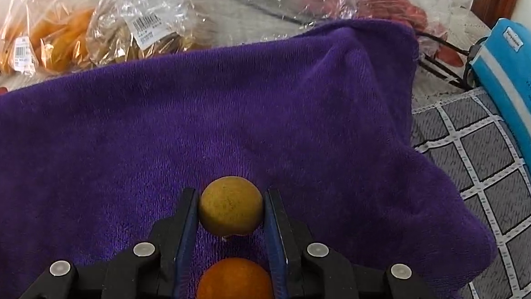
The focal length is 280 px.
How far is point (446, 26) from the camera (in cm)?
20.6
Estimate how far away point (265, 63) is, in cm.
16.7
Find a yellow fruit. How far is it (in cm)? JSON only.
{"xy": [231, 205], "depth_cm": 10.5}
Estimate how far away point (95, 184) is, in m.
0.15
